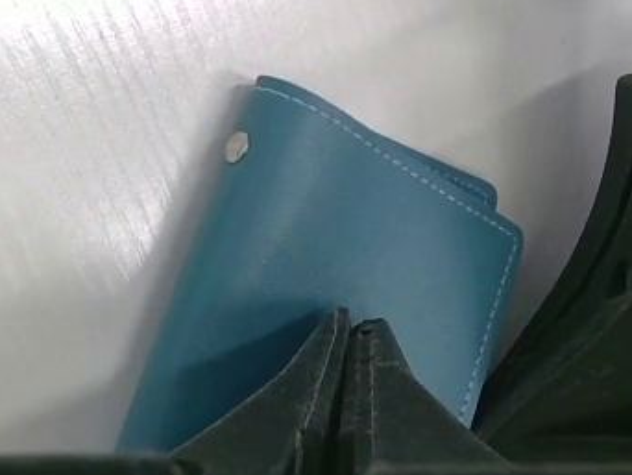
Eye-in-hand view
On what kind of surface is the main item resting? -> A pale, smooth, slightly shiny surface
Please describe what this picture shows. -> The picture shows a blue, folded, leather-like item with pale stitching along its edges and a round metal stud, with dark gripper fingers in front of it.
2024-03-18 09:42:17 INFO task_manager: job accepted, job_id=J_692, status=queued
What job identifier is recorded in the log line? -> J_692
